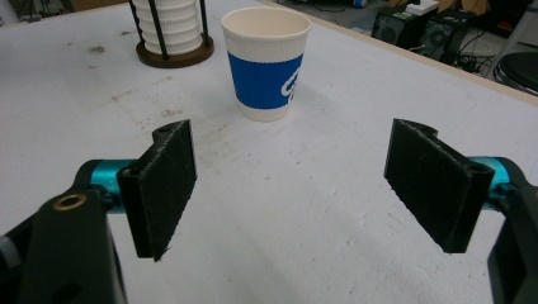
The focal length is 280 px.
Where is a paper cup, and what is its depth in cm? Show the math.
Location: (260, 70)
Edge pixels: (230, 64), (300, 64)
Apparent size = 300 − 230 = 70 px
True size ≈ 6.3 cm
Distance from the camera = focal length × true size / apparent size = 280 × 6.3 / 70 = 25.2 cm
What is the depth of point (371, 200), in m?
0.216
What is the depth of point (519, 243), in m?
0.062
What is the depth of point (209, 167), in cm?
23.8
